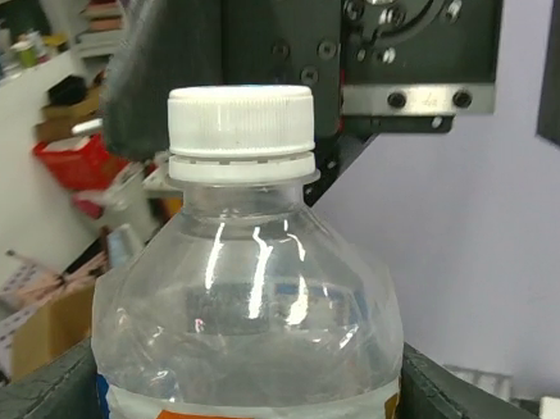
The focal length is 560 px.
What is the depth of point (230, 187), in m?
0.107
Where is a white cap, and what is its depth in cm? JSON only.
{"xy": [241, 127], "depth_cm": 10.1}
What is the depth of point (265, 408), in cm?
9.8
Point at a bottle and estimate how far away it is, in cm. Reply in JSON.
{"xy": [249, 328], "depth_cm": 9.9}
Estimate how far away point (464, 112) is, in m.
0.174
